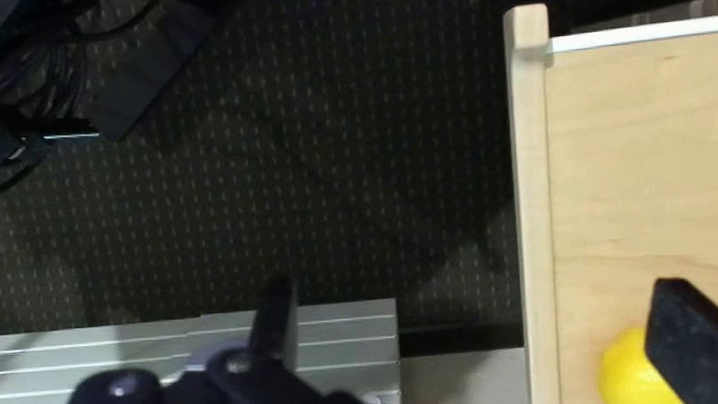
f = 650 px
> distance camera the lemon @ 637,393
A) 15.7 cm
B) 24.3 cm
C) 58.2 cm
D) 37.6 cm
D
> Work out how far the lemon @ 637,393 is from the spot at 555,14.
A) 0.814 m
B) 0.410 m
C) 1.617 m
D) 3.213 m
A
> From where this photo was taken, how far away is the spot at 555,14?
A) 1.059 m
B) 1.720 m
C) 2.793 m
A
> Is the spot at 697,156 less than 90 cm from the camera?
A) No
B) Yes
B
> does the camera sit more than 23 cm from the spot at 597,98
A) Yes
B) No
A
